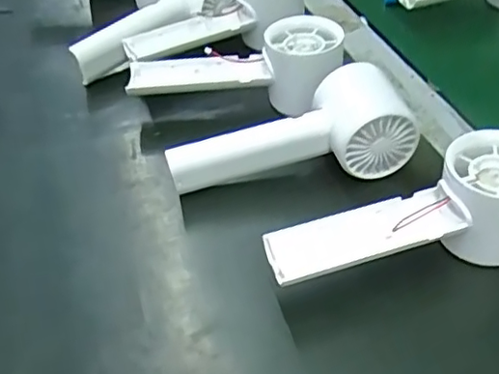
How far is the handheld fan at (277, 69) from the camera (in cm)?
44.5
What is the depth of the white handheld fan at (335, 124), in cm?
39.2
